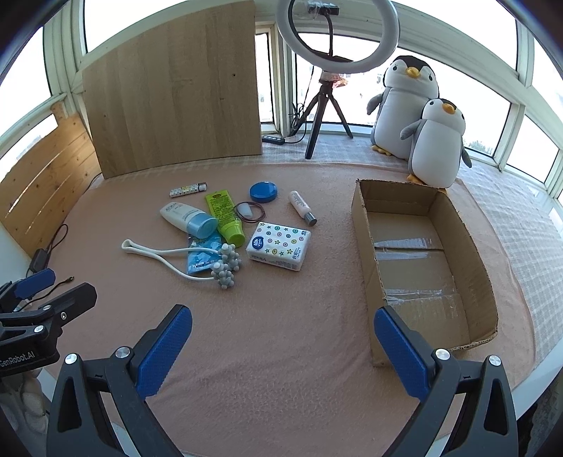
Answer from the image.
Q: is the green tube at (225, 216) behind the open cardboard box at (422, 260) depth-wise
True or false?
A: True
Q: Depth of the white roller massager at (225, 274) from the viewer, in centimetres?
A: Close to 25.5 centimetres.
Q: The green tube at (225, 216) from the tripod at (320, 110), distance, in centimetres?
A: approx 32.6 centimetres
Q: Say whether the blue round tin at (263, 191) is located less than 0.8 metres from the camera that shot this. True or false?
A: True
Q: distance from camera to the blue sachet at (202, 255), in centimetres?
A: Roughly 30.5 centimetres from the viewpoint.
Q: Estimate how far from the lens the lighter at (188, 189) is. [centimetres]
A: About 40.8 centimetres.
